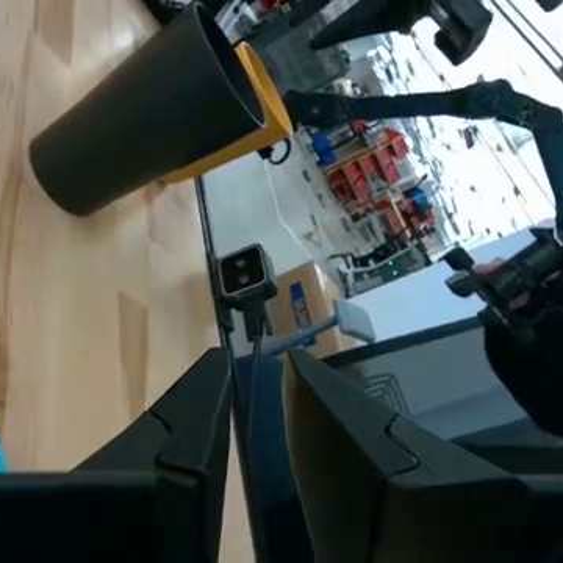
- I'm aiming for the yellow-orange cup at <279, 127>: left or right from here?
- From the hand's current position, the yellow-orange cup at <279, 127> is to the right.
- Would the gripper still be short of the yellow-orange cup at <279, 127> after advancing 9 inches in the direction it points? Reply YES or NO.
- YES
